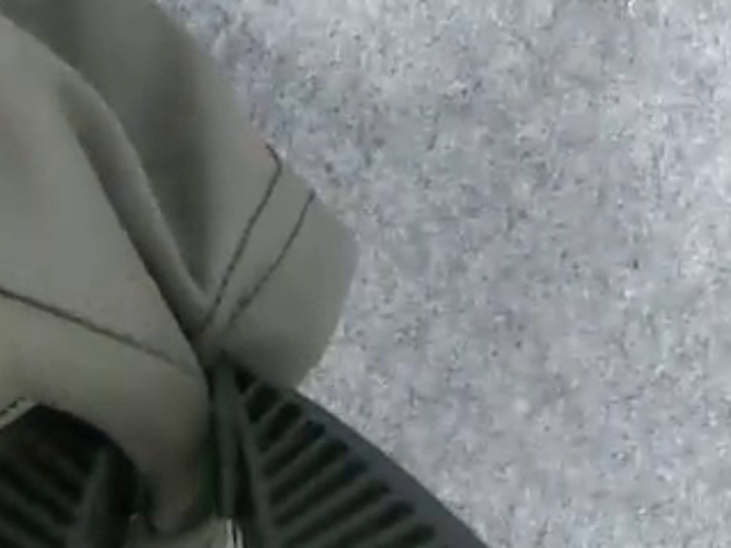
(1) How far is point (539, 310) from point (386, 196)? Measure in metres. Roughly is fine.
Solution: About 0.05m, straight-line.
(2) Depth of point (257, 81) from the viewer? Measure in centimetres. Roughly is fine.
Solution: About 22cm from the camera.
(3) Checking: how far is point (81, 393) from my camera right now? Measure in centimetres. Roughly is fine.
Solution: The camera is 12cm from point (81, 393).
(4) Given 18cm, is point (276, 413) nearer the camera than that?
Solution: yes
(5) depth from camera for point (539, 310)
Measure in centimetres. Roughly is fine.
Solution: Roughly 26cm.
